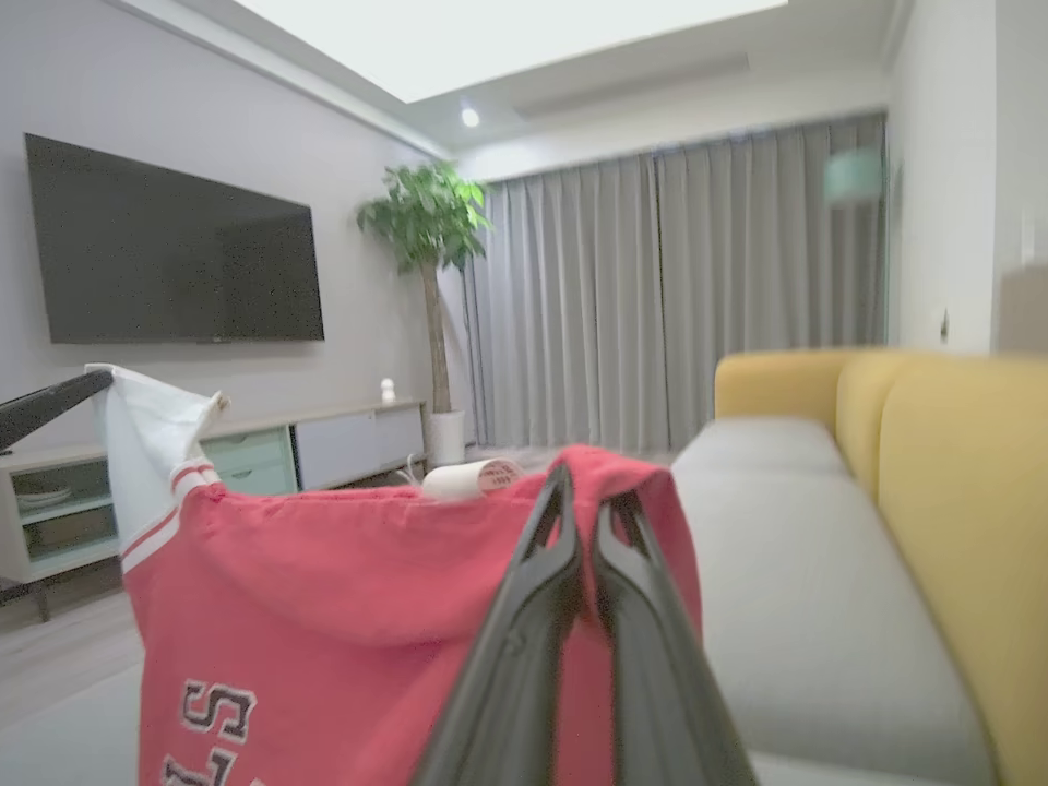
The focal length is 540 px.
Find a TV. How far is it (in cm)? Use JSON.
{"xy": [166, 245], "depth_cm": 213.6}
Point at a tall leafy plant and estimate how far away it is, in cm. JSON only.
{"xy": [423, 219], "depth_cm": 329.4}
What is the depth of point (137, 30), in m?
2.061
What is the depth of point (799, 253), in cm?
334.6
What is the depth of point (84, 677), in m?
1.299
